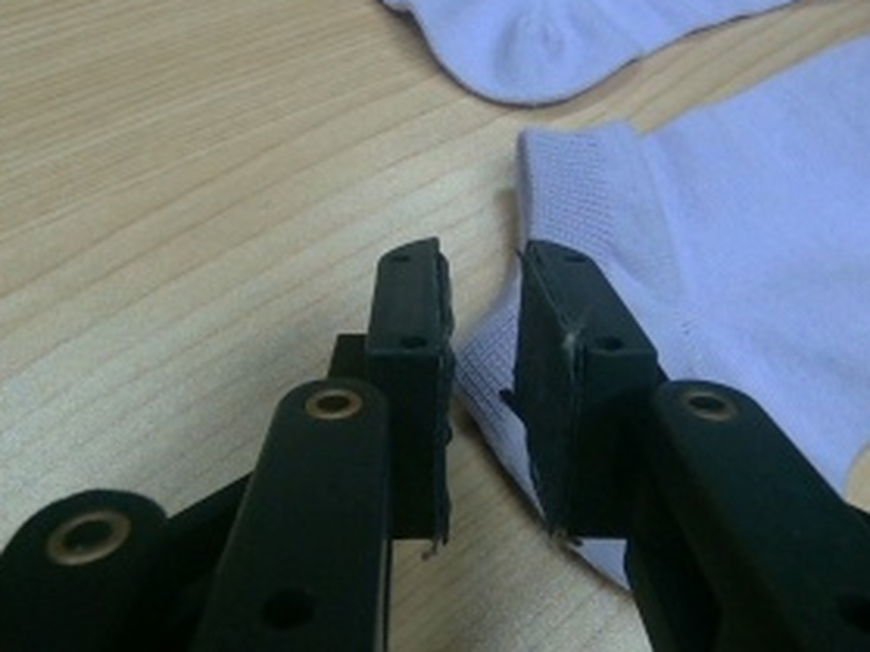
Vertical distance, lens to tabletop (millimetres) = 121
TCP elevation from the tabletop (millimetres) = 20
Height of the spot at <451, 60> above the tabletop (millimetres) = 0
